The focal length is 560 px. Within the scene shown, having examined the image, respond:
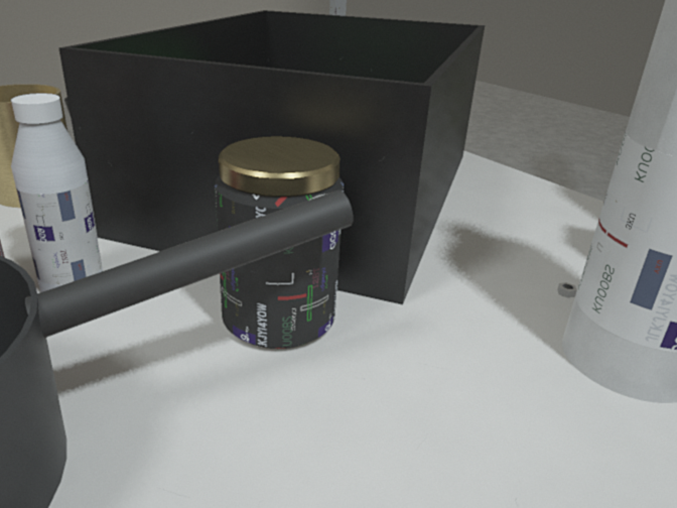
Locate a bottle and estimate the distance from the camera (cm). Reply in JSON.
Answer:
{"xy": [53, 194], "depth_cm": 38.5}

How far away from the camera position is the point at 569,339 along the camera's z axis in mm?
399

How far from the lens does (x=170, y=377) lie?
357 millimetres

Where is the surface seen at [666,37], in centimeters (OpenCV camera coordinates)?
(17.1, -11.3, 30.3)

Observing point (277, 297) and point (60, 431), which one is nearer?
point (60, 431)

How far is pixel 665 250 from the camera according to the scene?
324 mm

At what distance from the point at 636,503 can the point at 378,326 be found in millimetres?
190

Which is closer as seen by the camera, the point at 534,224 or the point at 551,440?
the point at 551,440

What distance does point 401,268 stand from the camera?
0.434 meters

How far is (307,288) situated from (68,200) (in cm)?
18.6

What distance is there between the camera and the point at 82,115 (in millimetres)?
462

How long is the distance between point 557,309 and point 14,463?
386 millimetres

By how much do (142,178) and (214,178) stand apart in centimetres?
7.1

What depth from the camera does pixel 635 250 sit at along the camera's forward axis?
336 mm

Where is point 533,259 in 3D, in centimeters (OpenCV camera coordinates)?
(18.0, 0.5, 52.9)

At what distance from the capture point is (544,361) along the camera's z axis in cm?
39.6

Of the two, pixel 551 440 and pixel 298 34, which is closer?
pixel 551 440

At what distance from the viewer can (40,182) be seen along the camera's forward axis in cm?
37.8

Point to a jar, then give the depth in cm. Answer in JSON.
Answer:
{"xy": [290, 278], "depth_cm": 35.7}
